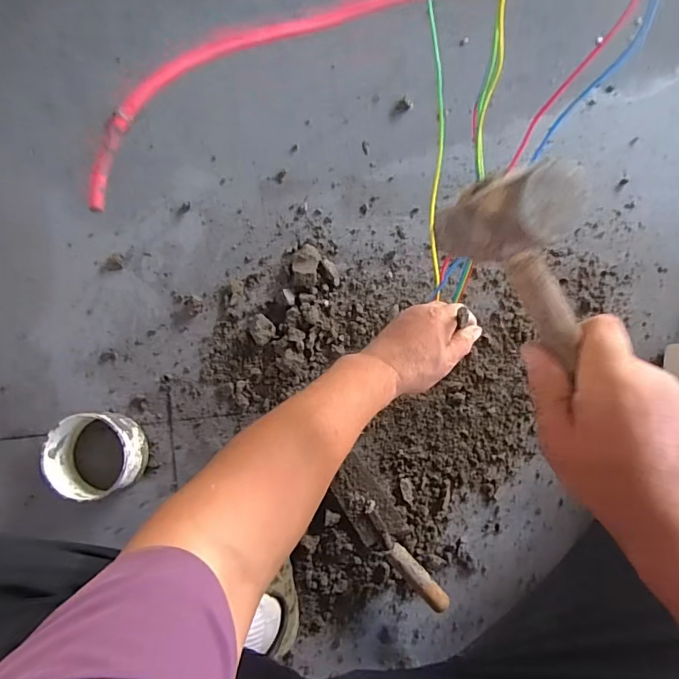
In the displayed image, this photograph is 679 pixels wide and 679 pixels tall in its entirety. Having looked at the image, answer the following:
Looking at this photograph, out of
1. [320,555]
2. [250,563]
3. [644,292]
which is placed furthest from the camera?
[644,292]

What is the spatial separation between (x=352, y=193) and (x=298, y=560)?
515 mm

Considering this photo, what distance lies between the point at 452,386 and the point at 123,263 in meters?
0.494

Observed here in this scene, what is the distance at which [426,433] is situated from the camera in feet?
2.094

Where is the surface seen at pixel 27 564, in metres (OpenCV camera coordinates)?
(-0.202, 0.146, 0.289)

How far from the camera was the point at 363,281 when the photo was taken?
67.7 centimetres

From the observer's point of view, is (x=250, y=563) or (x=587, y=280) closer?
(x=250, y=563)

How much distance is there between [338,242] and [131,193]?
1.005 ft

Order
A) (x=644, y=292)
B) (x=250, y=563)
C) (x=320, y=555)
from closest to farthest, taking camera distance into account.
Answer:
(x=250, y=563)
(x=320, y=555)
(x=644, y=292)

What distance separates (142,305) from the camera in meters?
0.673

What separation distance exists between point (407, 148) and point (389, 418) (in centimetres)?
38.3

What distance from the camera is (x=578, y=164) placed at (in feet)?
2.317

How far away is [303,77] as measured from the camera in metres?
0.718

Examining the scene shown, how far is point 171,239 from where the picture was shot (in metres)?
0.695

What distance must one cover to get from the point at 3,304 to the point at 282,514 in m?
0.603

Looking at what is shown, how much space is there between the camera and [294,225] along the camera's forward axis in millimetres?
693

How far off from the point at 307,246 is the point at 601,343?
46.2cm

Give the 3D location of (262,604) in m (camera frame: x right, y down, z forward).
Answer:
(-0.089, 0.306, 0.514)

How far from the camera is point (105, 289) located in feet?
2.231

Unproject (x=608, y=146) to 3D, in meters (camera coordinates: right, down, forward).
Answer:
(0.378, -0.267, 0.704)

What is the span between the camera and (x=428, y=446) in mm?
636

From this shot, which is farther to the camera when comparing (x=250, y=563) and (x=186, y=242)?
(x=186, y=242)
